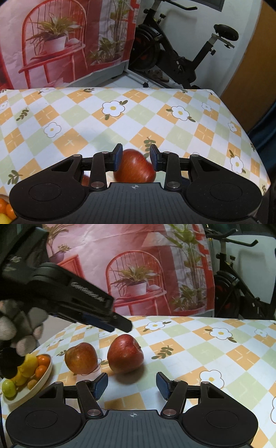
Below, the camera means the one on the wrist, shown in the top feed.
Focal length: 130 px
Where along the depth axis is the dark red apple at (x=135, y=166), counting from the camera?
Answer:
6.6 inches
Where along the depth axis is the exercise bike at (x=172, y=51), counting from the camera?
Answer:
34.3 inches
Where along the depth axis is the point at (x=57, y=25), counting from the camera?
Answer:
18.5 inches
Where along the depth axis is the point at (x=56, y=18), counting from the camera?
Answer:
17.2 inches
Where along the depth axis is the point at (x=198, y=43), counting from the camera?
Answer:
39.9 inches
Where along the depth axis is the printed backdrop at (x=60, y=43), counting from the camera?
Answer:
22.2 inches
